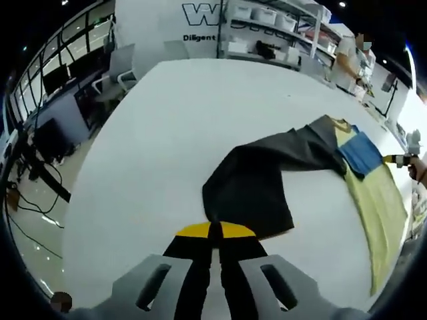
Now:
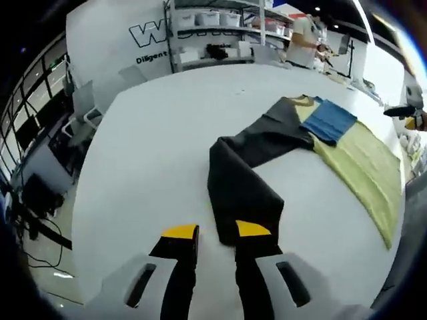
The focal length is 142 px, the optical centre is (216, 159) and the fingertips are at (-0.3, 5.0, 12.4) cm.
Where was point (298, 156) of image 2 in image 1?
[327, 177]
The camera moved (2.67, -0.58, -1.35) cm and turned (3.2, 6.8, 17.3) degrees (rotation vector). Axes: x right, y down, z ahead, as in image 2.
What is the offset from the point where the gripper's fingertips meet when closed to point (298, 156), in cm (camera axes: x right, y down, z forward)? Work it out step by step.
Match in image 1: (327, 177)
Lens distortion: too large to triangulate
Depth ~ 20.0 cm
Right of the camera ~ 13.1 cm
Down from the camera ~ -0.6 cm
Offset = (right, down, depth) - fingertips = (13.1, -0.6, 20.0) - (-0.3, 5.0, 12.4) = (13.4, -5.6, 7.6) cm
Is that point where the fingertips would close? no
